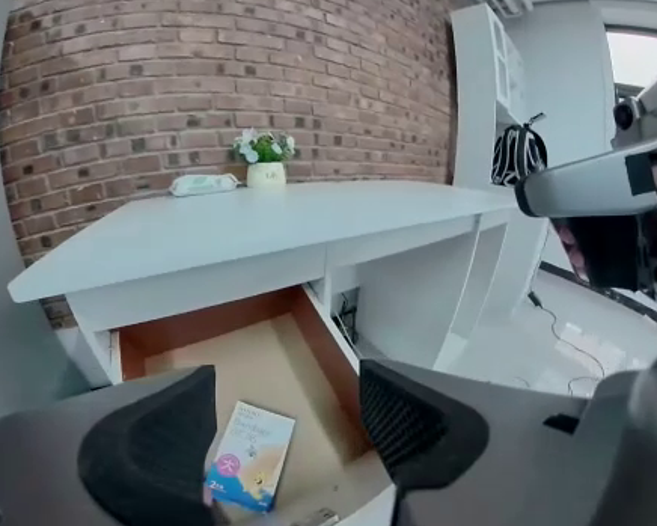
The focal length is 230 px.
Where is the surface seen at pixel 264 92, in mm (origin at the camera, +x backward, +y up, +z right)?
(-638, 581, -197)

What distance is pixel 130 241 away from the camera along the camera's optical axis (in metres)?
0.187

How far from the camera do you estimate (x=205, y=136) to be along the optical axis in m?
0.582

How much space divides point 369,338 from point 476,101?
1532 millimetres

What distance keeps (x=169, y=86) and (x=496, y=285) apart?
6.007 feet

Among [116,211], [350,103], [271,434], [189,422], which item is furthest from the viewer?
[350,103]

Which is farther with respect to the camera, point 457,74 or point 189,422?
point 457,74

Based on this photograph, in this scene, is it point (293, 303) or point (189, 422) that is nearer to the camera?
point (189, 422)

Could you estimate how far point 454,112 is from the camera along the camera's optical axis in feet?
4.391

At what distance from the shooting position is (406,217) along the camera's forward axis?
31.4 cm

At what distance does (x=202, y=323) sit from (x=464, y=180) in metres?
1.658

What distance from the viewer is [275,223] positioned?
26.0cm

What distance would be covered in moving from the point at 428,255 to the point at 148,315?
2.511 ft

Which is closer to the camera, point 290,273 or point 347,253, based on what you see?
point 290,273

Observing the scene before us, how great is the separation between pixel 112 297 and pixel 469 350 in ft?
4.154

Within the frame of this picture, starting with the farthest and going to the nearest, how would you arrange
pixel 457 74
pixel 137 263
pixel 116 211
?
1. pixel 457 74
2. pixel 116 211
3. pixel 137 263

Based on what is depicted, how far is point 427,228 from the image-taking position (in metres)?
0.439

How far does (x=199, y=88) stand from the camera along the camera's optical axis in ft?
1.683

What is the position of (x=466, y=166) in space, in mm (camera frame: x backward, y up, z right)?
(-1346, 610, 913)

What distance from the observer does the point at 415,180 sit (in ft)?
4.172

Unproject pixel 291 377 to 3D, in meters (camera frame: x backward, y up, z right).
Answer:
(-0.345, -0.188, -0.055)

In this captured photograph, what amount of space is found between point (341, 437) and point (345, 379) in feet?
0.318

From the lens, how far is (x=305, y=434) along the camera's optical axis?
288mm
